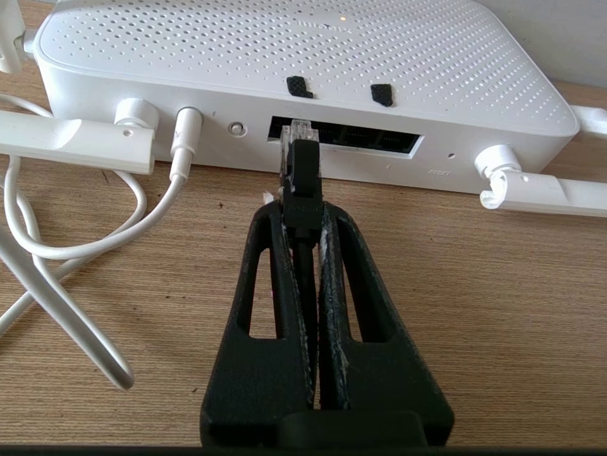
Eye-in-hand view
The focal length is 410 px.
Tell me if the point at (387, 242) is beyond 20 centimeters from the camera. Nope.
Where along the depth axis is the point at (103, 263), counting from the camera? 11.9 centimeters.
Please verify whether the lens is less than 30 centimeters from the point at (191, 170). Yep.
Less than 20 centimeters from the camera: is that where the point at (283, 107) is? Yep.
